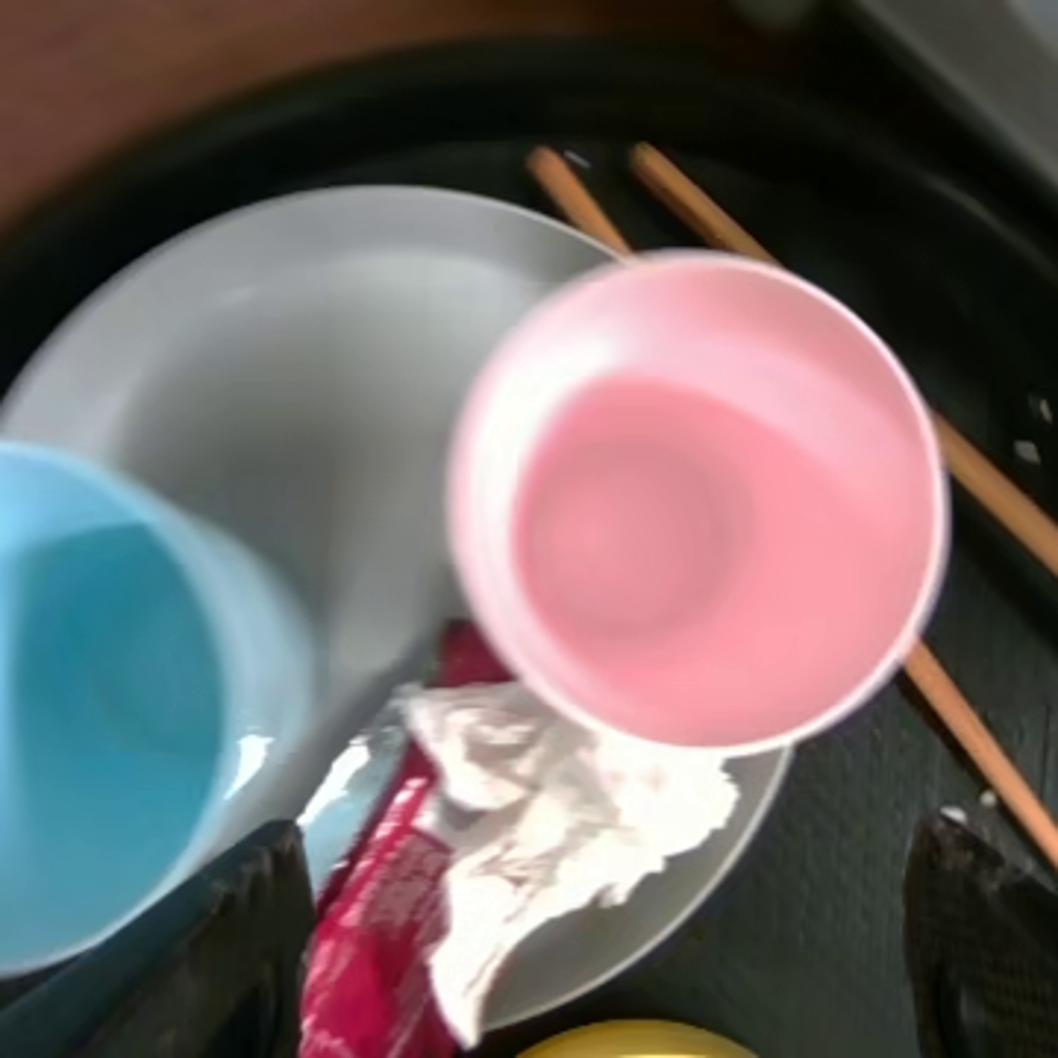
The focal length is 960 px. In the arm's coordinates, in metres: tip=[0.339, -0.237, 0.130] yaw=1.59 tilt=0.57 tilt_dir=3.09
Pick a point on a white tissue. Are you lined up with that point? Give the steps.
White tissue: pixel (595, 803)
Where the gripper would land: (584, 739)
Gap right in the picture: about 0.002 m
Gap up in the picture: about -0.015 m
Picture right, in the arm's axes = (cos(yaw), sin(yaw)) = (cos(1.59), sin(1.59)) = (-0.019, 1.000)
Picture up, in the arm's axes = (-sin(yaw), cos(yaw)) = (-1.000, -0.019)
Move = gap right * picture right + gap up * picture up = 0.002 * (-0.019, 1.000) + (-0.015) * (-1.000, -0.019) = (0.015, 0.002) m
New position = tip + move = (0.339, -0.237) + (0.015, 0.002) = (0.354, -0.235) m
Distance to move = sqrt(0.015^2 + 0.002^2) = 0.015 m
Lined up (within 0.02 m)? 0.015 < 0.02, so yes
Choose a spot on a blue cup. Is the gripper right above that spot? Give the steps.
Blue cup: pixel (1, 703)
Where the gripper would land: (584, 739)
Gap right in the picture: about -0.114 m
Gap up in the picture: about 0.009 m
Picture right, in the arm's axes = (cos(yaw), sin(yaw)) = (cos(1.59), sin(1.59)) = (-0.019, 1.000)
Picture up, in the arm's axes = (-sin(yaw), cos(yaw)) = (-1.000, -0.019)
Move = gap right * picture right + gap up * picture up = -0.114 * (-0.019, 1.000) + 0.009 * (-1.000, -0.019) = (-0.007, -0.114) m
New position = tip + move = (0.339, -0.237) + (-0.007, -0.114) = (0.332, -0.351) m
Distance to move = sqrt((-0.007)^2 + (-0.114)^2) = 0.114 m
Lined up (within 0.02 m)? 0.114 >= 0.02, so no
